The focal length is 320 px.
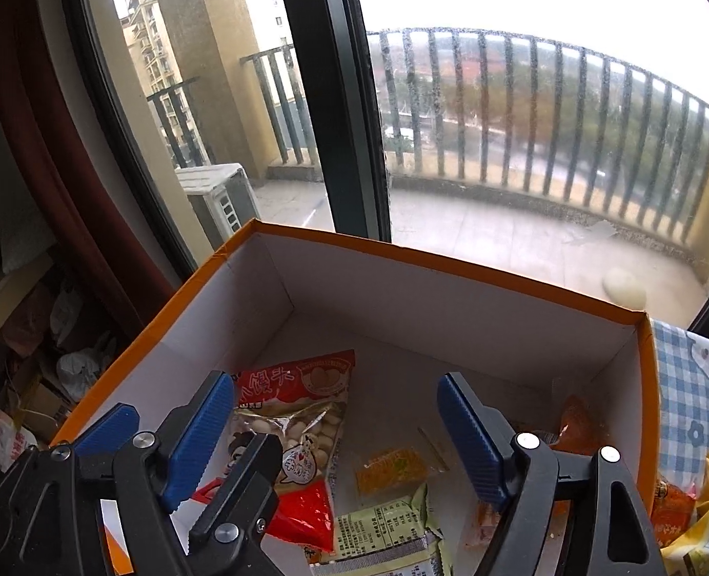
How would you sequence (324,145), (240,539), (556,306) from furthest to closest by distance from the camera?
(324,145) → (556,306) → (240,539)

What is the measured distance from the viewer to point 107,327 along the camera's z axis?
3.934 feet

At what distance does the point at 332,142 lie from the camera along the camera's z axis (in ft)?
1.440

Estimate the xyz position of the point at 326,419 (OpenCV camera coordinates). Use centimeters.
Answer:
(-1.8, 9.0, 20.1)

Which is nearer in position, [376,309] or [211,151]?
[376,309]

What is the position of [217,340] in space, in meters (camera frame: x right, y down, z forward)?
(-0.105, 0.040, 0.225)

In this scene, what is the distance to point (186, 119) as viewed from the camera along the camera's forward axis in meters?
1.896

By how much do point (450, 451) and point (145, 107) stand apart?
3.936 feet

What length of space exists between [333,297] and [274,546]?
20.0 cm

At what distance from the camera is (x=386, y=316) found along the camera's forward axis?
242 millimetres

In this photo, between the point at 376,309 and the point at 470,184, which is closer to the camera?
the point at 376,309

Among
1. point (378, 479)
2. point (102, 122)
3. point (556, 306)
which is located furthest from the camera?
point (102, 122)

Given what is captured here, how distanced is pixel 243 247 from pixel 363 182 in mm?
305

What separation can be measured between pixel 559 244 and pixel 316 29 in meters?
0.502

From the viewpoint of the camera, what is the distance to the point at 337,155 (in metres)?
0.454

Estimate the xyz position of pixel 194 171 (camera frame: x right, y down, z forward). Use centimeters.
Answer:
(-85.3, -63.7, 146.4)

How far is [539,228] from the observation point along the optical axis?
463mm

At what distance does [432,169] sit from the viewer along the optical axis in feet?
1.598

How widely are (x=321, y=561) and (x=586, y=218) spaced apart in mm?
551

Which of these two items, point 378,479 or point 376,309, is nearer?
point 378,479

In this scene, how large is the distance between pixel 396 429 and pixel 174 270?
3.849 feet

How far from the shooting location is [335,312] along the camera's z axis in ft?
0.902

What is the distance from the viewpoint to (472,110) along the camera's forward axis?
38.4cm
